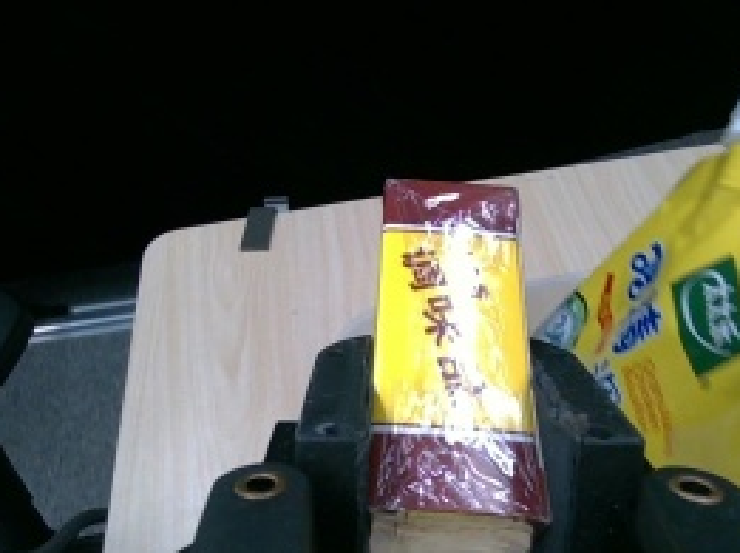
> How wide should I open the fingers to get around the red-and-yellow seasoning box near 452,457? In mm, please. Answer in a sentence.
The physical width of the red-and-yellow seasoning box near 452,457 comes out to 23 millimetres.
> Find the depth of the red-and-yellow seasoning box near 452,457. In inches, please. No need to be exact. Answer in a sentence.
Looking through the camera, the red-and-yellow seasoning box near 452,457 is about 3 inches away.
